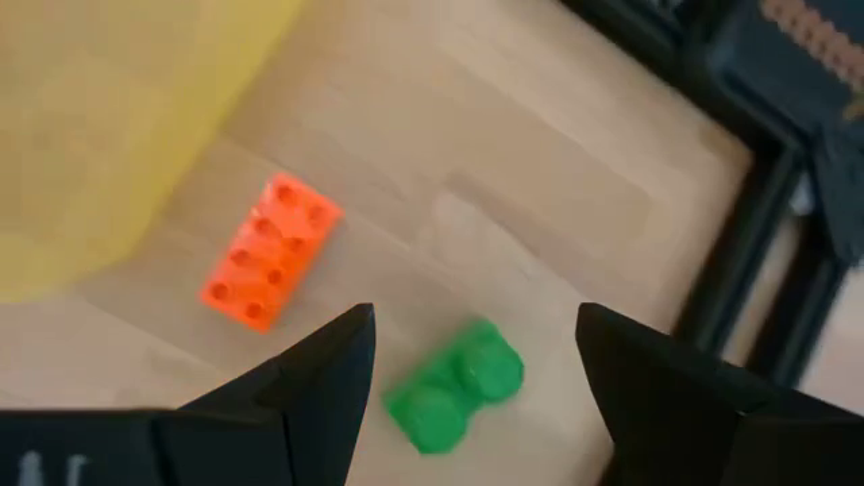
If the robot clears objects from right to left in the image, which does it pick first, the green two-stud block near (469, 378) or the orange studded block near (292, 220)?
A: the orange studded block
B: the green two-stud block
B: the green two-stud block
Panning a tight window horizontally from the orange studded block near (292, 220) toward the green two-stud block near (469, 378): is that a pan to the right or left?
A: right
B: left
A: right
